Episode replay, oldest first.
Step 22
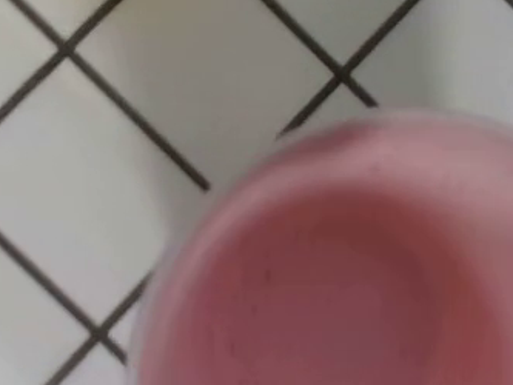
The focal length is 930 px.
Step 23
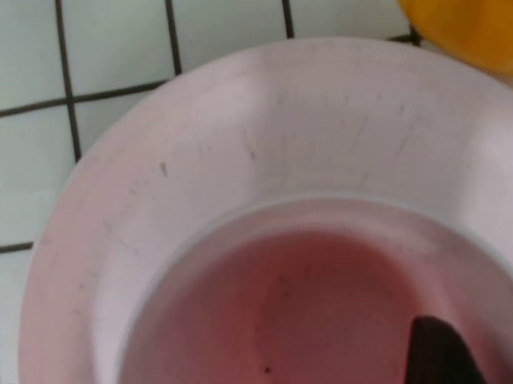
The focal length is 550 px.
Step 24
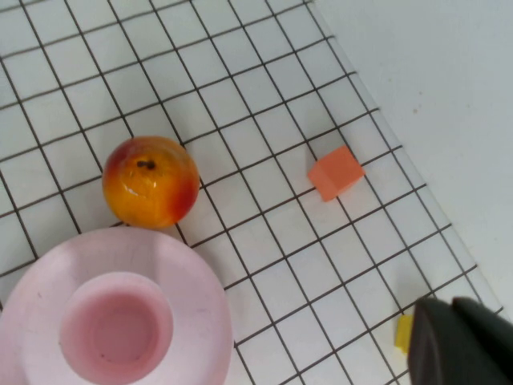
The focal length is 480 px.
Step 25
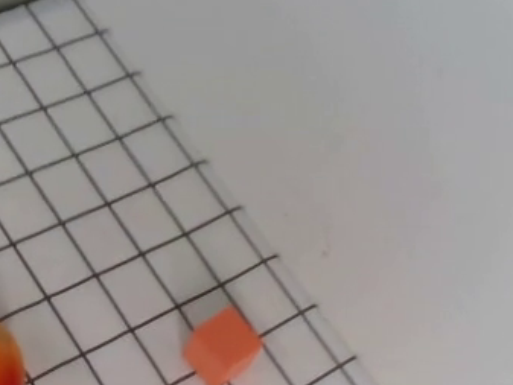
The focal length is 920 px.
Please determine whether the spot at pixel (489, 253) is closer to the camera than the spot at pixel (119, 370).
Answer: Yes
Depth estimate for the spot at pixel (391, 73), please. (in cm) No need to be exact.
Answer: Roughly 53 centimetres
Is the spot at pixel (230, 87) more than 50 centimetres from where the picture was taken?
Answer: Yes
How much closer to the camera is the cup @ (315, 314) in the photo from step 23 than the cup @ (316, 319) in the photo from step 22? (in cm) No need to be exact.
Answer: 4 centimetres
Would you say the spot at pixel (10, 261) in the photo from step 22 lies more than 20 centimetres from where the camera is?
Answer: Yes
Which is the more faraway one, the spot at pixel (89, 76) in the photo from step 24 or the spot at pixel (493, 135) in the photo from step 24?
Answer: The spot at pixel (89, 76) in the photo from step 24
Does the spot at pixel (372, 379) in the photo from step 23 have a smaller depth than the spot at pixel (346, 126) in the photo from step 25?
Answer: Yes
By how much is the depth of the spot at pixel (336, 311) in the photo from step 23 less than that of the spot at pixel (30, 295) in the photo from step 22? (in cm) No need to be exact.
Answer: 5 centimetres
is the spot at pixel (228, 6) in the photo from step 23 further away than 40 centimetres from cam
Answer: No
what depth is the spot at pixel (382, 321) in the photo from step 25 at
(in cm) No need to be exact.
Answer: Roughly 63 centimetres
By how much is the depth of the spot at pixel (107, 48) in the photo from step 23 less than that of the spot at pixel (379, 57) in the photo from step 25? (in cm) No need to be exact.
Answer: 29 centimetres
